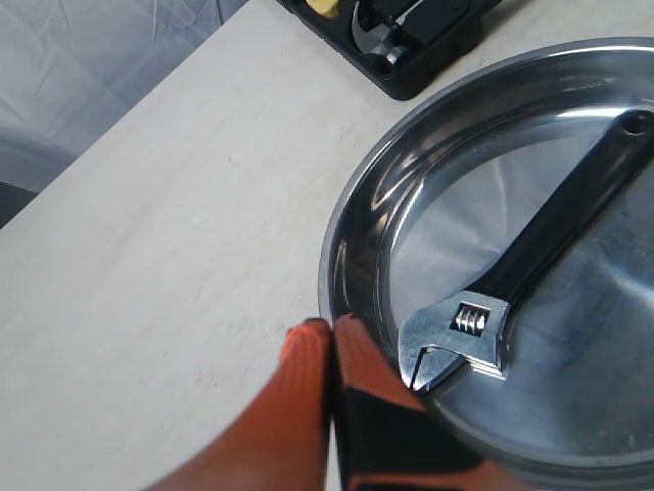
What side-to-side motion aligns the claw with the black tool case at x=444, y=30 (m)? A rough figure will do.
Right: 0.08 metres
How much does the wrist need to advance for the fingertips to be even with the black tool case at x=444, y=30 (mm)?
277 millimetres
